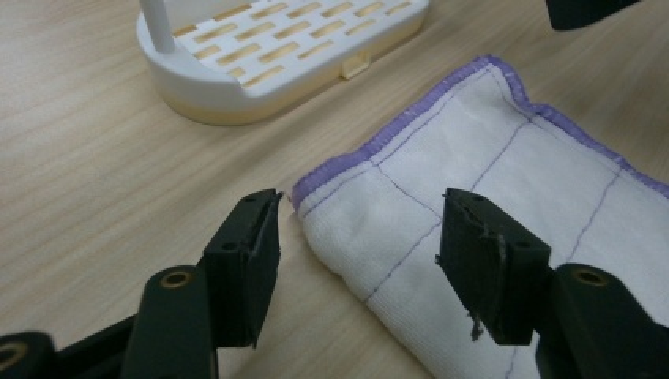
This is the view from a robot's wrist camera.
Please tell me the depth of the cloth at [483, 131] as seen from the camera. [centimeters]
16.8 centimeters.
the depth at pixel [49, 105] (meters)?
0.139 meters.
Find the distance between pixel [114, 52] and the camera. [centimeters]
15.8 centimeters.
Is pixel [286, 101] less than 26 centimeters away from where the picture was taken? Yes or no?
Yes.
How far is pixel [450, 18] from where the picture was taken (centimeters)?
21.4 centimeters.
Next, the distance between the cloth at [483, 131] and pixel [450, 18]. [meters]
0.092 meters.
